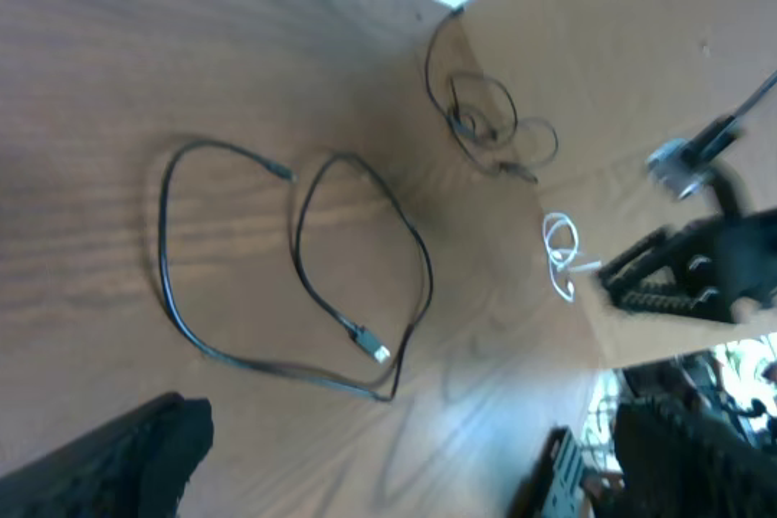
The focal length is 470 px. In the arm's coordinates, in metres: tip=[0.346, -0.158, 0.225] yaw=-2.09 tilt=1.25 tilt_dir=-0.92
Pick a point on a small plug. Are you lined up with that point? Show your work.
Small plug: at (364, 338)
Spot straight below the gripper: (33, 508)
Gap right in the picture ≈ 0.195 m
Gap up in the picture ≈ 0.157 m
Picture right, in the arm's axes = (cos(yaw), sin(yaw)) = (cos(-2.09), sin(-2.09)) = (-0.496, -0.868)
Picture up, in the arm's axes = (-sin(yaw), cos(yaw)) = (0.868, -0.496)
Move = gap right · picture right + gap up · picture up = 0.195 · (-0.496, -0.868) + 0.157 · (0.868, -0.496) = (0.040, -0.247) m
Target = tip + move = (0.346, -0.158) + (0.040, -0.247) = (0.386, -0.405) m
Length of the move = √(0.040² + (-0.247)²) = 0.250 m
Lined up (within 0.02 m)? 0.250 ≥ 0.02, so no
